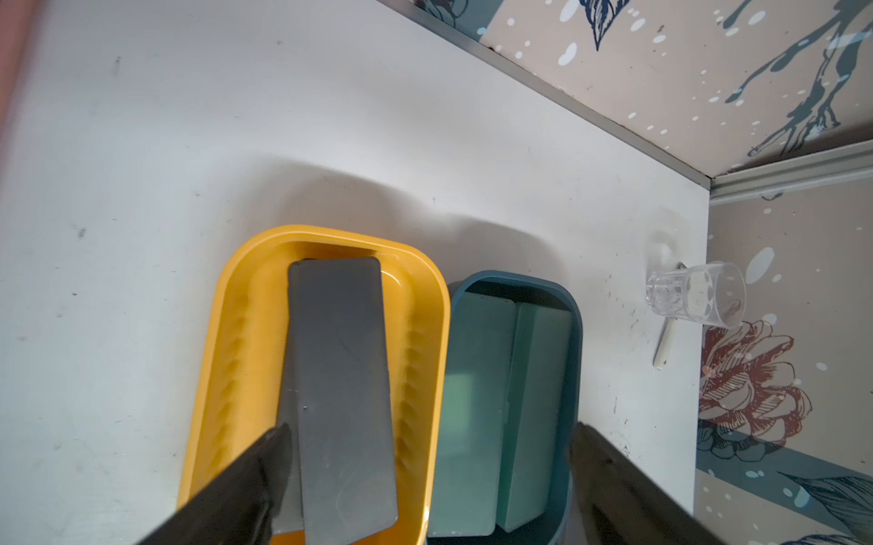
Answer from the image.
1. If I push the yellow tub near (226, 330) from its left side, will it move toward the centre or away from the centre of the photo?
toward the centre
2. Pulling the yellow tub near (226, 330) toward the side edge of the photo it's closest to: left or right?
left
